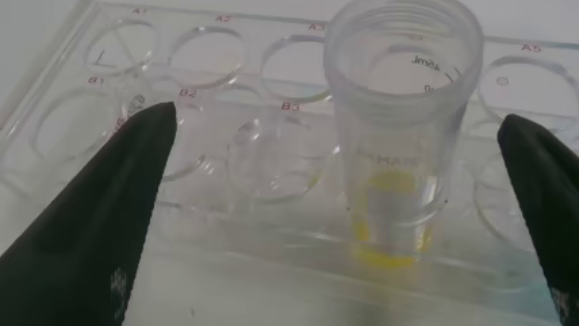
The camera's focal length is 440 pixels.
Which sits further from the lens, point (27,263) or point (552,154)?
point (552,154)

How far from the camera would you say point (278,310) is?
18.4cm

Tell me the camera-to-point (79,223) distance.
8.1cm

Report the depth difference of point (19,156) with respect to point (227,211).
3.4cm

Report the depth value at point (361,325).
17.7cm

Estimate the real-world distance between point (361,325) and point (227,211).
7.6cm

